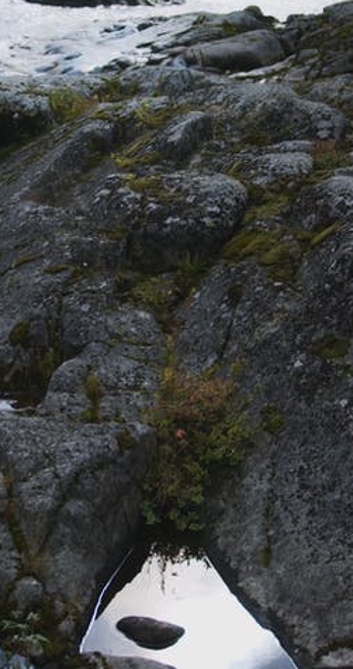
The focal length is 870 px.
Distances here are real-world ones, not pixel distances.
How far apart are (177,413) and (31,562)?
3.16m

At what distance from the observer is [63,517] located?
10691 millimetres

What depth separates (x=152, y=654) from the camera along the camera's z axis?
396 inches

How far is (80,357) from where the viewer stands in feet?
46.5

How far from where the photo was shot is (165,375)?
44.4 feet

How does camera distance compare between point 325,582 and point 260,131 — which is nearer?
point 325,582

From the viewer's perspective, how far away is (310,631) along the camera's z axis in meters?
10.0

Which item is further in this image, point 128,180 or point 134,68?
point 134,68

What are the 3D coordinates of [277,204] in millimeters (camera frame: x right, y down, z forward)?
(1838, -2366, 15816)

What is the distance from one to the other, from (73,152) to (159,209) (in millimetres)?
5320

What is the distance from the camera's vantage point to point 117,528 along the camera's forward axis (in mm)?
11298

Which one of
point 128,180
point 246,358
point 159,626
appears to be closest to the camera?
point 159,626

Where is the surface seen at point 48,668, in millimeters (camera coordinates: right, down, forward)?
(-1380, 3551, 9549)

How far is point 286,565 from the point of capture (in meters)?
10.7

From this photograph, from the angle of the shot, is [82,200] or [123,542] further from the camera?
[82,200]

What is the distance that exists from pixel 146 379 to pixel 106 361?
2.61 feet

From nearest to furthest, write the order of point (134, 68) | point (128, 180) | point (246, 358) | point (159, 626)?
point (159, 626)
point (246, 358)
point (128, 180)
point (134, 68)

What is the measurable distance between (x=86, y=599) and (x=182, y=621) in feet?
3.77

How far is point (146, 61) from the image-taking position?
39.5 meters

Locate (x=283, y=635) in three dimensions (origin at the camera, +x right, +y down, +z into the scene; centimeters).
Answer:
(119, 337, 1019)

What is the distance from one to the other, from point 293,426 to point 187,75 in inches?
677

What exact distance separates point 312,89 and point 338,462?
47.4 feet

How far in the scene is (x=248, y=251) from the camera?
14973 millimetres
